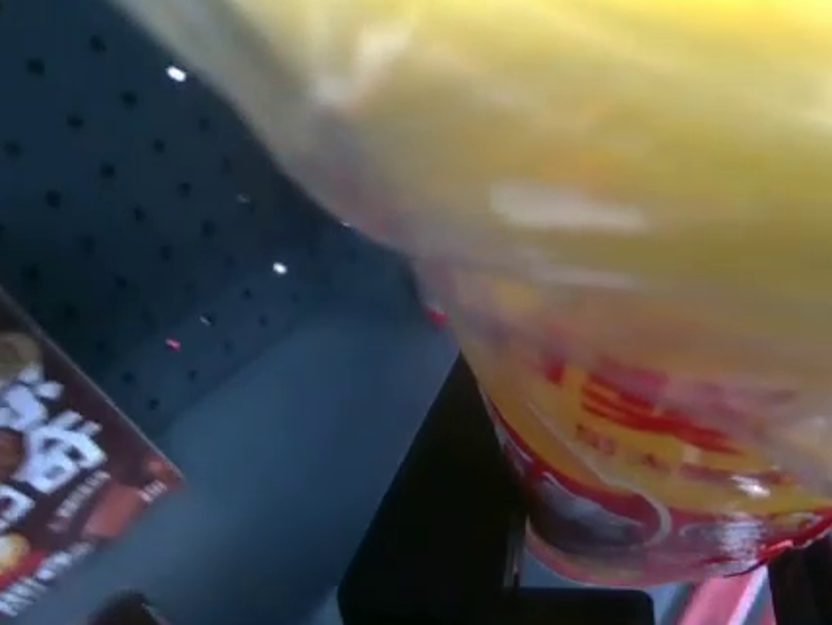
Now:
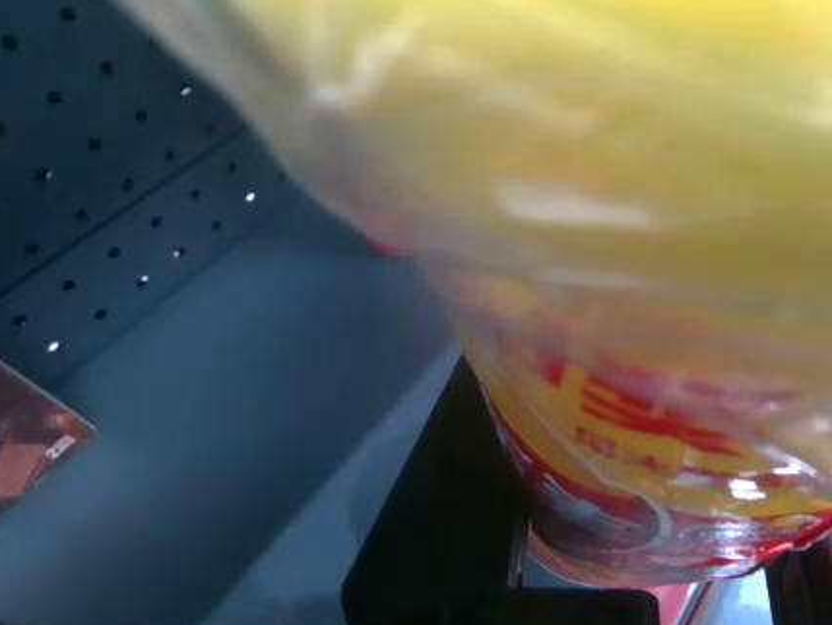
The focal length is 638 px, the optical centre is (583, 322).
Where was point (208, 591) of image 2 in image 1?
out of view
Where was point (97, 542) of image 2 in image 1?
[182, 579]
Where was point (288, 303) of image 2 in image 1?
[354, 368]
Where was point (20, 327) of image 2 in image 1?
[128, 383]
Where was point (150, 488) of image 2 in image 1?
[229, 531]
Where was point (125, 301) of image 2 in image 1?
[213, 363]
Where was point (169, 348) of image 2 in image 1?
[249, 406]
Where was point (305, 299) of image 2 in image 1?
[370, 365]
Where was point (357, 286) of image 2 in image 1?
[417, 354]
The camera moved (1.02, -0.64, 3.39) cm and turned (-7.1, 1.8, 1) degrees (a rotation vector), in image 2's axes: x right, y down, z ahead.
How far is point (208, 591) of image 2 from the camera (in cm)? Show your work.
In image 1: out of view, so can't triangulate
Depth by eye ≈ 25.4 cm
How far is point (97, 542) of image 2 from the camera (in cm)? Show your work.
In image 1: (182, 579)
Lens distortion: small
With the camera's turn undone = (182, 579) rotated by (7.1, -1.8, -1) degrees = (175, 502)
Disparity in x = 175 - 97 = 78 px
Pixels from centre = 175 - 583 = -408 px
Depth = (focal length × move right - pixels from centre × move ahead) / disparity = (638 × 1.02 - (-408) × 3.39) / 78 = (650.76 - (-1383.12)) / 78 = 2033.88 / 78 = 26.1 cm
